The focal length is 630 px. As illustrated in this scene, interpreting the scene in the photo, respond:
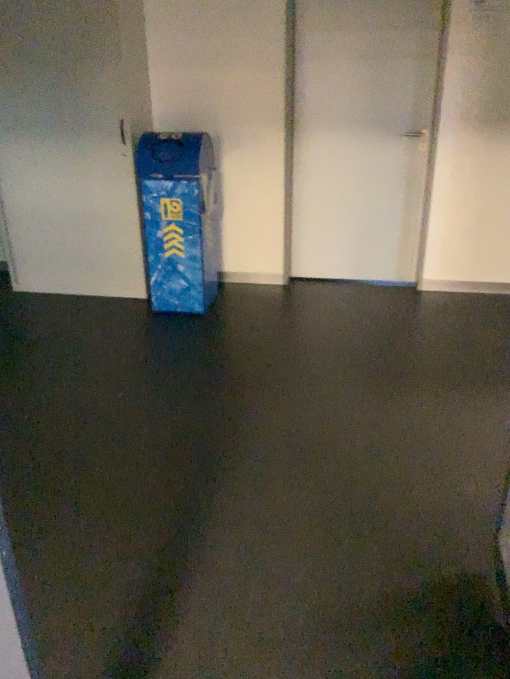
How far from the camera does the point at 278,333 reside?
12.2 ft

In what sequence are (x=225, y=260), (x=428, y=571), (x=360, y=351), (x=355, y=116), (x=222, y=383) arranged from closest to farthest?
1. (x=428, y=571)
2. (x=222, y=383)
3. (x=360, y=351)
4. (x=355, y=116)
5. (x=225, y=260)

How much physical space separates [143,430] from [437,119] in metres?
2.65

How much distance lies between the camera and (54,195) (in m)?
4.10

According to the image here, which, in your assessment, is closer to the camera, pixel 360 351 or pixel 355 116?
pixel 360 351

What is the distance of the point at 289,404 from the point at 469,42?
2.43m

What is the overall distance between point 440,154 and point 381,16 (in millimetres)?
910

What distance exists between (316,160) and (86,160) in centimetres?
152

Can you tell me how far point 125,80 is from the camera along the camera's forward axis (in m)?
3.71

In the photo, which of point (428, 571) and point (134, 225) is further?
point (134, 225)

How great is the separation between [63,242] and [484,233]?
2.80 metres

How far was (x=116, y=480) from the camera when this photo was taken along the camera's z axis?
8.02ft

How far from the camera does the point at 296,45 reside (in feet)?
13.0

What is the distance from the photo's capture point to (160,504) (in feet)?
7.60

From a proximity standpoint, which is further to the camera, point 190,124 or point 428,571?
point 190,124

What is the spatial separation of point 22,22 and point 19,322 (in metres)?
1.79

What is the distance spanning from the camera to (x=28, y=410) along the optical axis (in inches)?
115

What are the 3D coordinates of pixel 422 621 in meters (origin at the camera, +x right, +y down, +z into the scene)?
(0.48, 0.81, 1.83)

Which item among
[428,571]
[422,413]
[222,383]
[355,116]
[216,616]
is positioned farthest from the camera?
[355,116]

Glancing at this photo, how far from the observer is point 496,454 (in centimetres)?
259

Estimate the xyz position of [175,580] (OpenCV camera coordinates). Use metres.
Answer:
(-0.25, 0.75, 1.98)

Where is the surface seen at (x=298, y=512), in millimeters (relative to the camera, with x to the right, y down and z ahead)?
(158, 625, 2275)

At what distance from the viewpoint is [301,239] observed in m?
4.51
